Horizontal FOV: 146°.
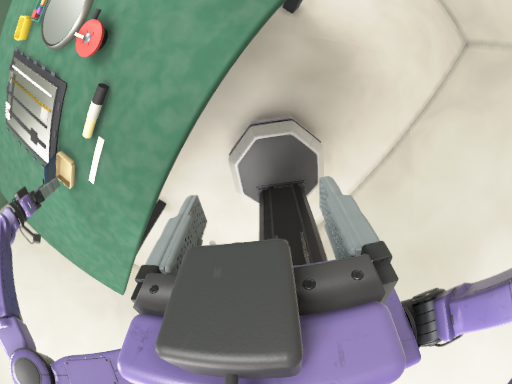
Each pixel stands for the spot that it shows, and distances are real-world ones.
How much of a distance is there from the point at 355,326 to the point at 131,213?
61.0cm

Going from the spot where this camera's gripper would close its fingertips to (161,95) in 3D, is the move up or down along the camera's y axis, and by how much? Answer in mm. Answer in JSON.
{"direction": "up", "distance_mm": 206}

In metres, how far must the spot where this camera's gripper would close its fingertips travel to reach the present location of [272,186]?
0.86

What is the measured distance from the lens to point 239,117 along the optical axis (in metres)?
1.09

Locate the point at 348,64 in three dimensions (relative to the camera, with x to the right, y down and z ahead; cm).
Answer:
(52.4, -72.2, 89.7)

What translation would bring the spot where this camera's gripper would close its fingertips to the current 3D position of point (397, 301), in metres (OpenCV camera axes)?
(0.231, 0.174, 0.082)

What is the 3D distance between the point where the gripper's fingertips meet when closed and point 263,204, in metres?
0.74

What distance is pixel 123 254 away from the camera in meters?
0.61

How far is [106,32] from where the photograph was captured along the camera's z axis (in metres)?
0.26

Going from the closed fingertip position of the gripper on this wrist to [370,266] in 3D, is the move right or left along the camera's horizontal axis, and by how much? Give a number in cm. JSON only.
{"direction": "right", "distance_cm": 3.9}

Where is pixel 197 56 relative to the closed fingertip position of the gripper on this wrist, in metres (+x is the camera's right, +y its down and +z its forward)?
(-0.115, -0.267, 0.156)

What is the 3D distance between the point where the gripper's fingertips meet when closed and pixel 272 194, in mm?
803

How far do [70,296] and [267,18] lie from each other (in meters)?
2.28

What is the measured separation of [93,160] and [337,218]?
1.938 feet

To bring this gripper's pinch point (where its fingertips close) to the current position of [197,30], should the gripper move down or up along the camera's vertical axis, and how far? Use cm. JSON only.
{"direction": "up", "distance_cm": 31.5}

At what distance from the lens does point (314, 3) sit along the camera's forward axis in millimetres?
721

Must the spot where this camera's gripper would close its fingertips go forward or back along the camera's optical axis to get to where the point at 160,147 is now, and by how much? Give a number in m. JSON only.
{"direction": "forward", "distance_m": 0.252}

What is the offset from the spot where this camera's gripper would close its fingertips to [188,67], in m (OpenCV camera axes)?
(-0.134, -0.249, 0.166)

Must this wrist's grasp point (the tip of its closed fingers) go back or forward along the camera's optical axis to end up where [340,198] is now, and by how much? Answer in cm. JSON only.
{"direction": "back", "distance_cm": 4.1}

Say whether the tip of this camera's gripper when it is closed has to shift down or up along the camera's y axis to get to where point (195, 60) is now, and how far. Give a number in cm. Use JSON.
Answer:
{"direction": "up", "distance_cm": 26.0}
